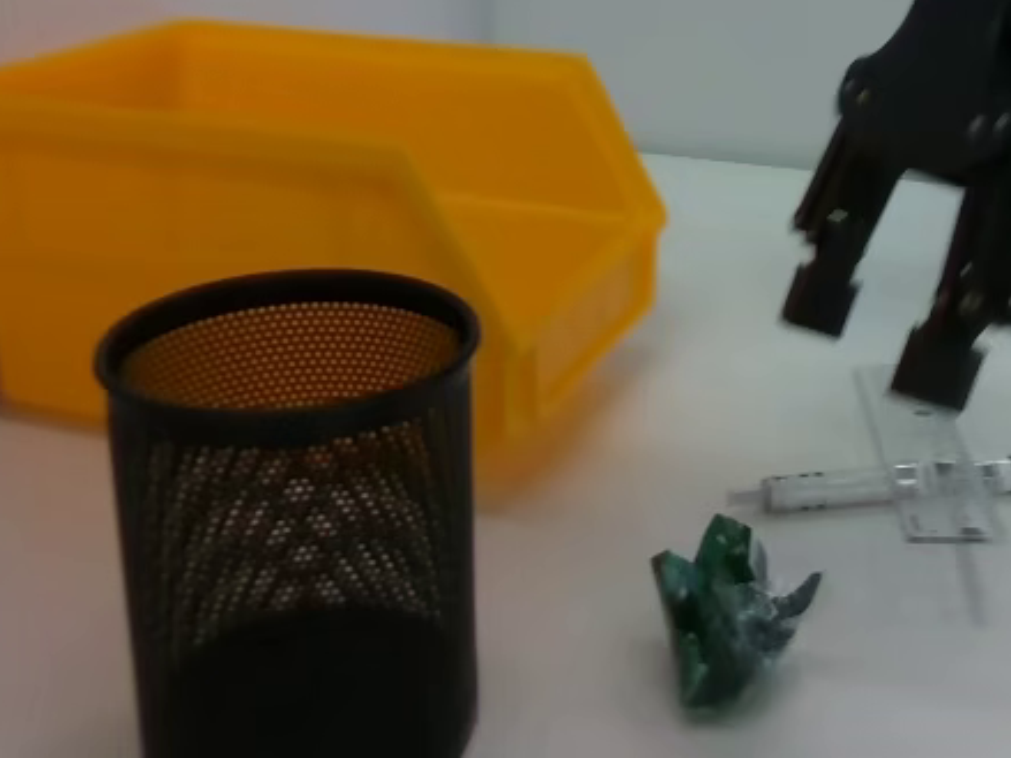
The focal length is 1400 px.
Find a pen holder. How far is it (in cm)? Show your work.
Location: (295, 505)
Endpoints: (118, 513), (473, 513)
Size in the image = 473 - 118 = 355 px
True size ≈ 7.5 cm
Depth = focal length · true size / size in the image = 1400 · 7.5 / 355 = 29.6 cm
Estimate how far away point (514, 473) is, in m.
0.467
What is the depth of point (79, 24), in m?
0.532
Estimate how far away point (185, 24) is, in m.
0.573
